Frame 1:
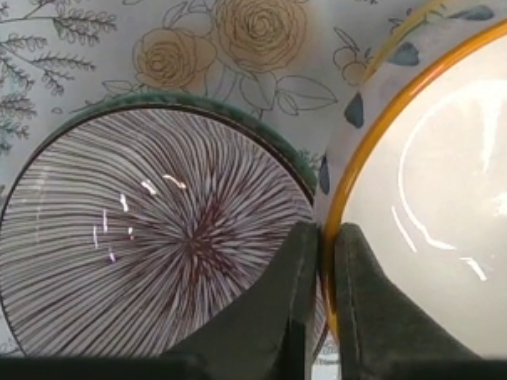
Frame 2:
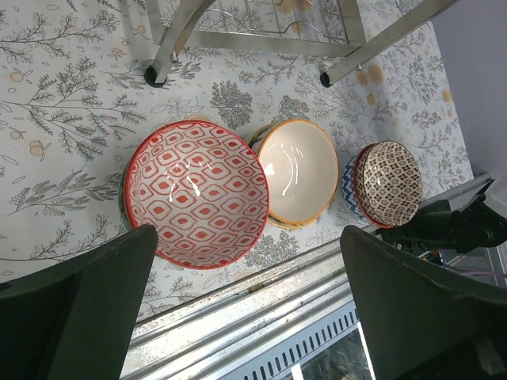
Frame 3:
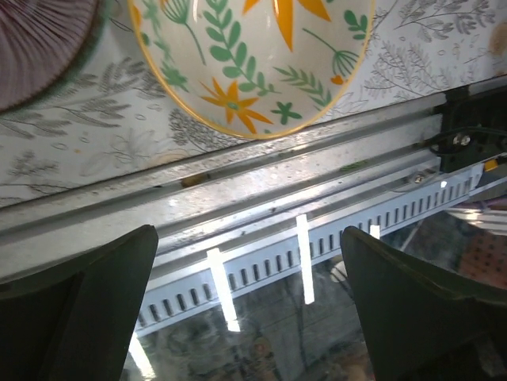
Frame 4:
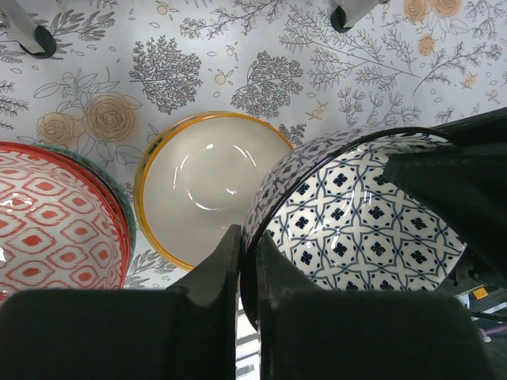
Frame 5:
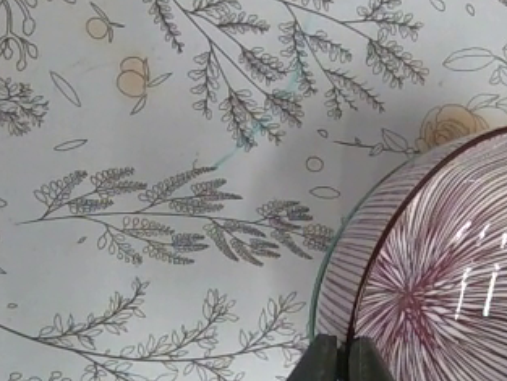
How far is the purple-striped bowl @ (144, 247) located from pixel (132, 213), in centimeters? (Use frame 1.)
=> 1.5 centimeters.
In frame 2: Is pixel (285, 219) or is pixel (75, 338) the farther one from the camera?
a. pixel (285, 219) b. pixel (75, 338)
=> a
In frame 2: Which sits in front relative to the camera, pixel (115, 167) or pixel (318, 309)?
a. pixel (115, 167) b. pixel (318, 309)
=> a
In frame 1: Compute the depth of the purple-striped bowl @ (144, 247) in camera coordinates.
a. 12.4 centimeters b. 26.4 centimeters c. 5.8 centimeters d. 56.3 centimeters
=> b
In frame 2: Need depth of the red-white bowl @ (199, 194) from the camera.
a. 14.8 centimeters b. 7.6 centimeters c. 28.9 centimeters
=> c
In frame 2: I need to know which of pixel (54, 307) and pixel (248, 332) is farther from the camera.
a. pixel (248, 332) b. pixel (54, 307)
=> a
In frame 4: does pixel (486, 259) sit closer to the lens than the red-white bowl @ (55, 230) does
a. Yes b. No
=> a
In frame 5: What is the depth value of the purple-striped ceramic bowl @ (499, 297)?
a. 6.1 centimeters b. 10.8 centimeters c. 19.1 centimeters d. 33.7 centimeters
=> c
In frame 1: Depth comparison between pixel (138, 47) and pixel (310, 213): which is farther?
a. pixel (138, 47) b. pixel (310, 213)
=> a
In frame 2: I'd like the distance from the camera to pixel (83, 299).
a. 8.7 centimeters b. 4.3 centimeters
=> a
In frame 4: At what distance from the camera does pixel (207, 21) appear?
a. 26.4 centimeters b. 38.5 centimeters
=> a
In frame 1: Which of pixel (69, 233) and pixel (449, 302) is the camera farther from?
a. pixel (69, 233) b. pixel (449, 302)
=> a
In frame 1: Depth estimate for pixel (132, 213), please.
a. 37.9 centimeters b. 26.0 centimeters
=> b
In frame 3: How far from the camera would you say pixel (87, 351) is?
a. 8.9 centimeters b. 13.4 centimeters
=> a
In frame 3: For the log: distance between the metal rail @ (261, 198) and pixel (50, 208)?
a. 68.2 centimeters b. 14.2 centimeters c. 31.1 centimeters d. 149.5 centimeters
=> b
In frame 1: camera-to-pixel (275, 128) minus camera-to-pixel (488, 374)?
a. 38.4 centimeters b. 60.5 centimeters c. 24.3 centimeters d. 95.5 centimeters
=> c
